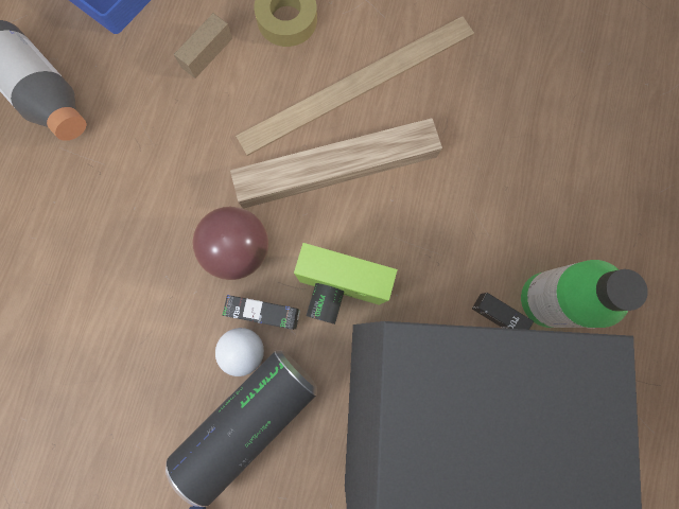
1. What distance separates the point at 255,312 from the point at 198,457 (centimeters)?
12.3 cm.
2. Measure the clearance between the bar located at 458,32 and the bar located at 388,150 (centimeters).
2.0 cm.
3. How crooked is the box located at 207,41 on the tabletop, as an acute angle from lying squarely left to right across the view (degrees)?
52 deg.
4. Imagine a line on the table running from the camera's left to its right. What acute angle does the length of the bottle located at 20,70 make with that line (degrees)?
47 deg.
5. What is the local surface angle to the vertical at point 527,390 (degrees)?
90 deg.
